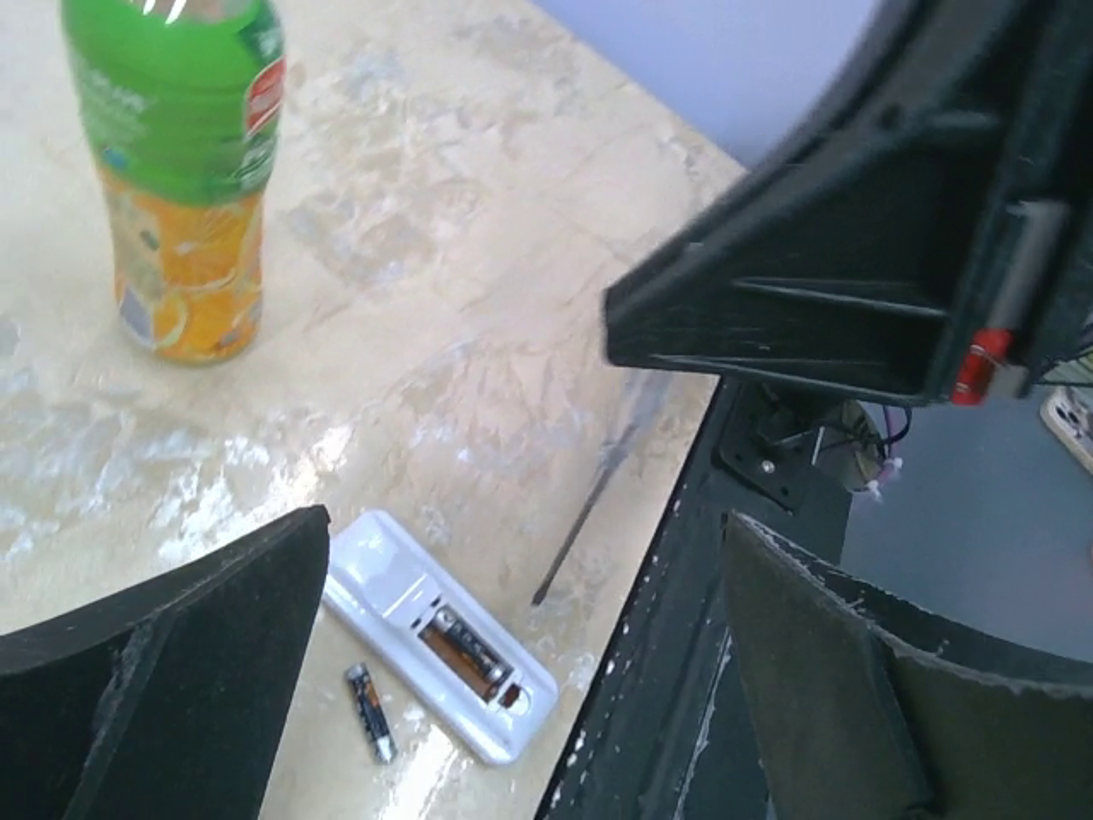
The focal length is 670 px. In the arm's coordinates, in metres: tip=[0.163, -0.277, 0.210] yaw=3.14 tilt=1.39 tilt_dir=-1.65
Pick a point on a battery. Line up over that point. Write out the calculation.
Battery: pixel (359, 679)
Where the gripper would land: (370, 671)
Offset right in the picture ≈ -0.006 m
Offset up in the picture ≈ -0.004 m
Picture right, in the arm's axes = (cos(yaw), sin(yaw)) = (cos(3.14), sin(3.14)) = (-1.000, 0.002)
Picture up, in the arm's axes = (-sin(yaw), cos(yaw)) = (-0.002, -1.000)
Move = offset right * picture right + offset up * picture up = -0.006 * (-1.000, 0.002) + (-0.004) * (-0.002, -1.000) = (0.006, 0.004) m
New position = tip + move = (0.163, -0.277) + (0.006, 0.004) = (0.169, -0.273) m
Length of the move = sqrt(0.006^2 + 0.004^2) = 0.007 m
Lined up before the move (within 0.02 m)? 0.007 < 0.02, so yes
